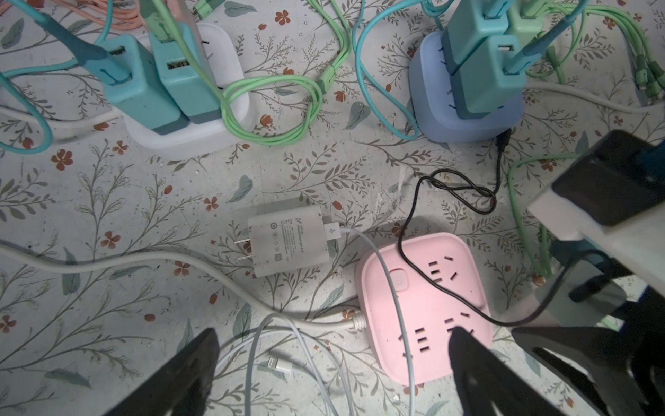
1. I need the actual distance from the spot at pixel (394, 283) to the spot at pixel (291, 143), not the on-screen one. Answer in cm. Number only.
14.8
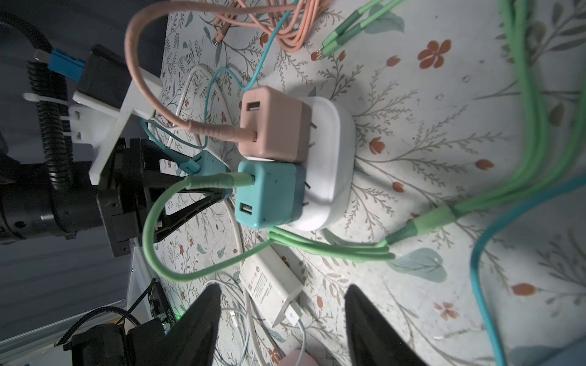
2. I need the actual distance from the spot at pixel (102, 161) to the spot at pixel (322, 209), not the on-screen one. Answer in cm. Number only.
17.3
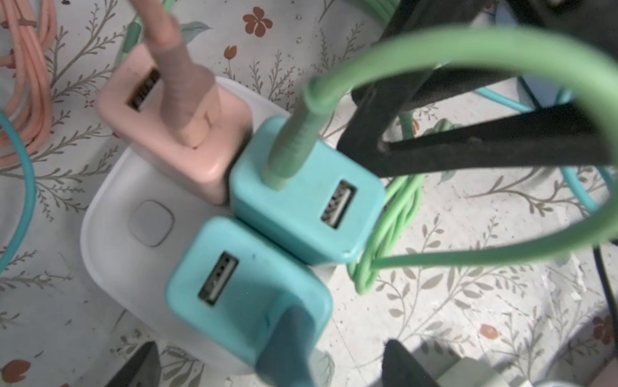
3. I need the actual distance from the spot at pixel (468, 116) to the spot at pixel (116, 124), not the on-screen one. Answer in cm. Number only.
18.1
